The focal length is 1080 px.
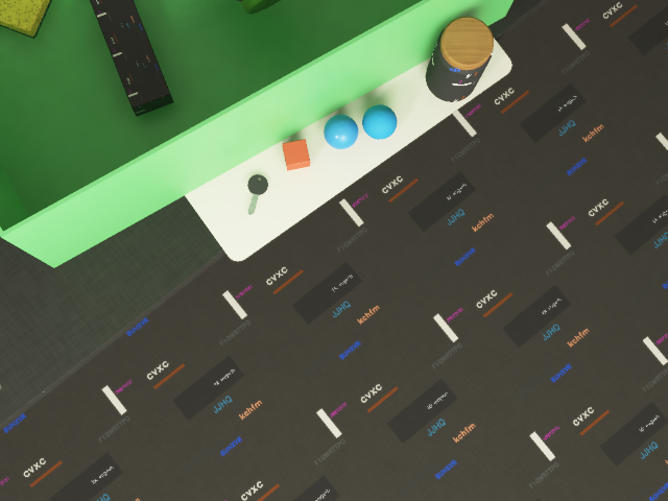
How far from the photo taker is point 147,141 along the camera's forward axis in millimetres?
1240

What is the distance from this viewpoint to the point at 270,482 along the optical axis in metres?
2.074

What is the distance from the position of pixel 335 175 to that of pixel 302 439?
3.148 ft

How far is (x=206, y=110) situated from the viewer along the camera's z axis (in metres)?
1.248

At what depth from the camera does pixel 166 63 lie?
125.4 cm

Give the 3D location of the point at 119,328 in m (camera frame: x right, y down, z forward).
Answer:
(-0.240, 0.087, 1.211)

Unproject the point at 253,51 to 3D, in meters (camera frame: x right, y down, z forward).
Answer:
(-0.094, -0.232, 1.260)

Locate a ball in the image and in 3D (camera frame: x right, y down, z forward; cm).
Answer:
(379, 122), at (5.1, -14.4, 121.4)

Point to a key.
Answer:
[256, 190]

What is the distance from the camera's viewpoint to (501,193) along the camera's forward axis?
2.171 m

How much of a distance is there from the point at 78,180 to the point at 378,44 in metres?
0.385

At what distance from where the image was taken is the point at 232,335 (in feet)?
6.931

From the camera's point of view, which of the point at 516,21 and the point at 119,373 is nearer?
the point at 516,21

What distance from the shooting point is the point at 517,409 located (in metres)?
2.110

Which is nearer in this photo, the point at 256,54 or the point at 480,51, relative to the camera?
the point at 480,51

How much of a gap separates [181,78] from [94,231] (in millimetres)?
214

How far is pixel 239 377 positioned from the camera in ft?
6.894

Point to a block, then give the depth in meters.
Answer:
(295,154), 1.218 meters

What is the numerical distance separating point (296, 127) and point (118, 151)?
20.6 centimetres
